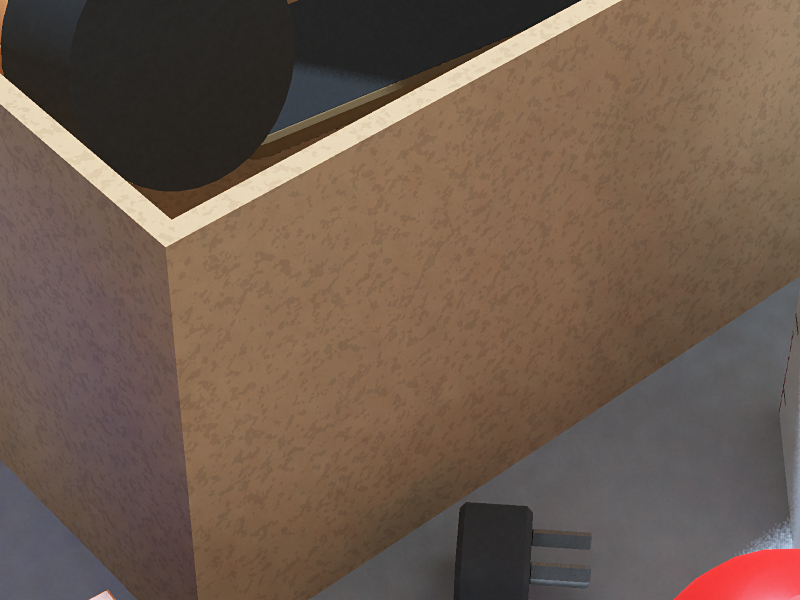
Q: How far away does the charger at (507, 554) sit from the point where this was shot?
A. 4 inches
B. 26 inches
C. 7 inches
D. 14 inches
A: B. 26 inches
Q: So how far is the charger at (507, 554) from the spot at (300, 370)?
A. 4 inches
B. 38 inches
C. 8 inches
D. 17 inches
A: A. 4 inches
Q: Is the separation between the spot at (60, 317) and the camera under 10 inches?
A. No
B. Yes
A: A. No
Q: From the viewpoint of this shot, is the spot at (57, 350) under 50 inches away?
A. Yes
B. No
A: A. Yes
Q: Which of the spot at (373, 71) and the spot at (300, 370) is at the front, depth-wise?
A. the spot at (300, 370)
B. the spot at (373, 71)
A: A. the spot at (300, 370)
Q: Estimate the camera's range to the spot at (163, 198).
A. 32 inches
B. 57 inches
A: A. 32 inches
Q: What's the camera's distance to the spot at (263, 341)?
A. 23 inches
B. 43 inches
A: A. 23 inches
